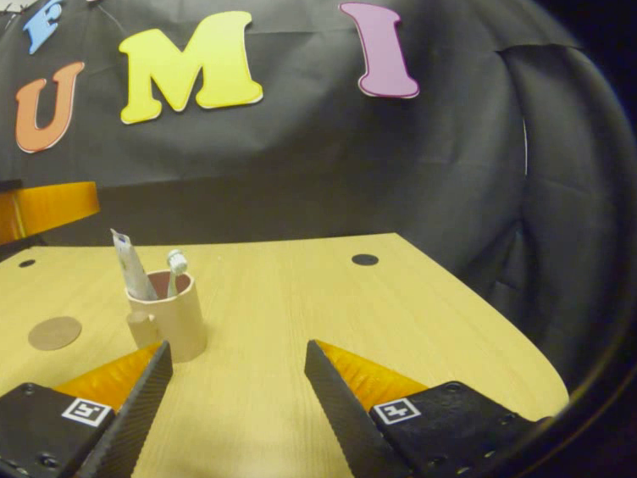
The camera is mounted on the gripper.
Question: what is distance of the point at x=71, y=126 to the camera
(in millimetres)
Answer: 421 millimetres.

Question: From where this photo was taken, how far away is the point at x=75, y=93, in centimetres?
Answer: 39.4 centimetres.

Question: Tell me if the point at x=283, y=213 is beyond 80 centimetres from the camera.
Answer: Nope.

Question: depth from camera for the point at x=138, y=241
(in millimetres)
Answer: 570 millimetres.

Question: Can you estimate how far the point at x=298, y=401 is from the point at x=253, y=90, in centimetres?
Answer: 61.0 centimetres.

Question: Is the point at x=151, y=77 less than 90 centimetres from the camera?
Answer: Yep.

